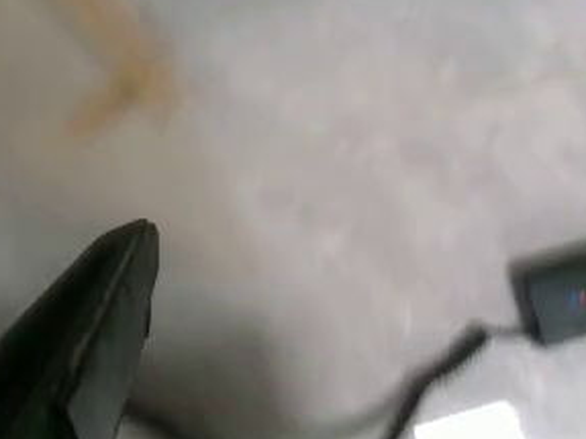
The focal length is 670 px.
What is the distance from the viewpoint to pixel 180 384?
802 mm

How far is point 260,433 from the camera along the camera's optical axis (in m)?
0.789

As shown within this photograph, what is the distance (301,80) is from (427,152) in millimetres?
179

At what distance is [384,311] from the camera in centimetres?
79.5

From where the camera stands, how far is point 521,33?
829 mm

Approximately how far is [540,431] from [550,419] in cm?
1.9

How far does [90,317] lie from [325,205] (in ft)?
2.375

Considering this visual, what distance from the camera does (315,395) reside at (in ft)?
2.588

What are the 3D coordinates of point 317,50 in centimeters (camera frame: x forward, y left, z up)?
(83.8, -3.3, 20.8)

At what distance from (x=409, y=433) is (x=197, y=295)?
304 millimetres

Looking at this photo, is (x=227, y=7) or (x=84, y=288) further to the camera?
(x=227, y=7)

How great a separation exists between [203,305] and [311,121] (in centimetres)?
25.8

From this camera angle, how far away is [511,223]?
79.4 cm

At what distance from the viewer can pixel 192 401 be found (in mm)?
799

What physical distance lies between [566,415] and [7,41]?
0.814m

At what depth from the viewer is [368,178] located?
816mm

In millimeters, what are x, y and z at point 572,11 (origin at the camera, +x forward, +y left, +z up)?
(825, -355, 264)

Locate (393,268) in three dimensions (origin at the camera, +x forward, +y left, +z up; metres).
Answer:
(0.800, -0.123, -0.060)

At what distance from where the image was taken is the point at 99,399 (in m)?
0.092

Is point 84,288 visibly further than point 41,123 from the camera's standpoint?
No

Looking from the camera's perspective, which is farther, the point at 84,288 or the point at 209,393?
the point at 209,393
